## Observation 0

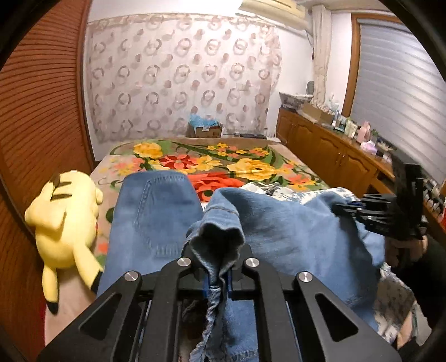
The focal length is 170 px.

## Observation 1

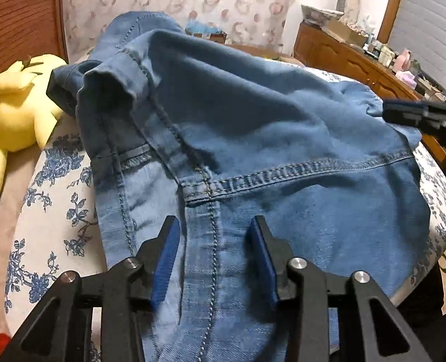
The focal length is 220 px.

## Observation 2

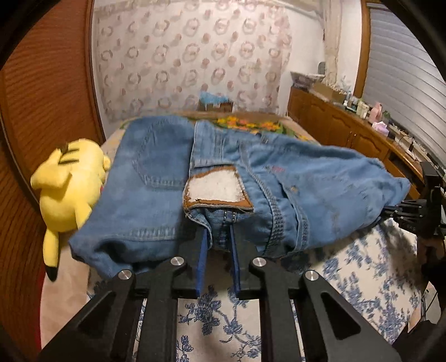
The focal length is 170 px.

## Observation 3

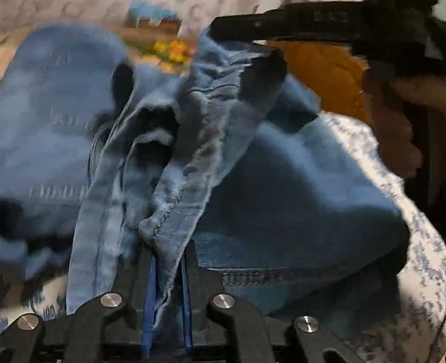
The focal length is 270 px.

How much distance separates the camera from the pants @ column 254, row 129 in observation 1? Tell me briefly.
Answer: It's roughly 0.13 m from the lens.
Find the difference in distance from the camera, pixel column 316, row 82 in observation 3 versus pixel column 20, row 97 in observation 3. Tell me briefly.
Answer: About 1.50 m.
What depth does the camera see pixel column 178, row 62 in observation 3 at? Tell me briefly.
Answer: Depth: 1.02 m.
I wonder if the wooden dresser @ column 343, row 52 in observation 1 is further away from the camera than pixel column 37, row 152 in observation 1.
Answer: Yes
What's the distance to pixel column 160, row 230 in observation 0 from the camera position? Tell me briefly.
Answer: Its depth is about 0.23 m.
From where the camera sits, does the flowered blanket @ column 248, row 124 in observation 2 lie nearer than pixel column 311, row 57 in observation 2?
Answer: Yes
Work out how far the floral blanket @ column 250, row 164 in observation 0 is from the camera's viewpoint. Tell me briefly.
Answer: Roughly 1.06 m from the viewpoint.
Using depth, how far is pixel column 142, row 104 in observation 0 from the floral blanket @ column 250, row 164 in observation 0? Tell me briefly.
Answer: roughly 1.37 m
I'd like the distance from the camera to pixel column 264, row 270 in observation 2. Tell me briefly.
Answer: 0.07 m or so.
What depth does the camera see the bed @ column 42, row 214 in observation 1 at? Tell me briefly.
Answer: Close to 0.12 m.
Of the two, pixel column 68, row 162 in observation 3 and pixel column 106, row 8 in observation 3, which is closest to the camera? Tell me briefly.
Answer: It looks like pixel column 68, row 162 in observation 3 is nearer.
